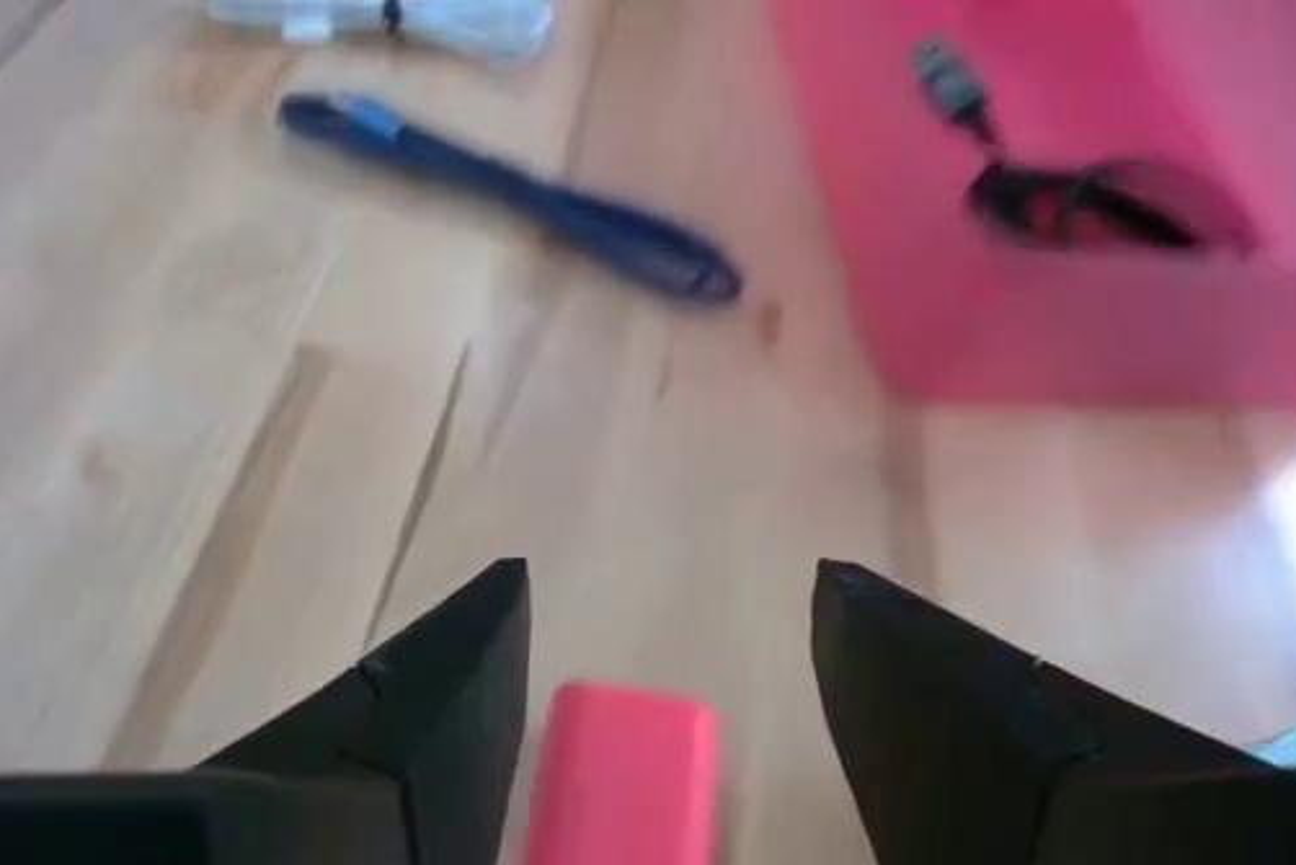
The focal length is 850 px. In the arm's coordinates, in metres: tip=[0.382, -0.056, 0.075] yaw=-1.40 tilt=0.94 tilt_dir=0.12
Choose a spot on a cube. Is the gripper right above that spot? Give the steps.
Cube: pixel (618, 801)
Spot straight below the gripper: (645, 725)
Error right in the picture ≈ -0.004 m
Error up in the picture ≈ -0.013 m
Picture right, in the arm's axes = (cos(yaw), sin(yaw)) = (cos(-1.40), sin(-1.40)) = (0.170, -0.985)
Picture up, in the arm's axes = (-sin(yaw), cos(yaw)) = (0.985, 0.170)
Move = error right · picture right + error up · picture up = -0.004 · (0.170, -0.985) + (-0.013) · (0.985, 0.170) = (-0.013, 0.002) m
Target = tip + move = (0.382, -0.056) + (-0.013, 0.002) = (0.369, -0.054) m
Distance to move = √((-0.013)² + 0.002²) = 0.013 m
Lined up (within 0.02 m)? 0.013 < 0.02, so yes
